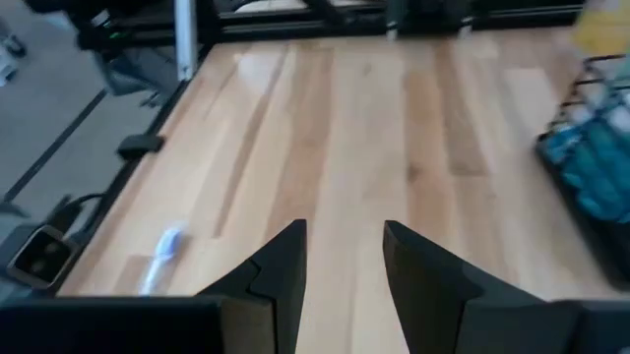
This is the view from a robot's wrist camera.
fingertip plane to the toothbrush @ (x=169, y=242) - 16.4 cm.
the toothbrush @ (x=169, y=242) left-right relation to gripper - Left.
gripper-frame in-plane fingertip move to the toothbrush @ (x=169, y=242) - Left 14.8 cm, down 10.7 cm.
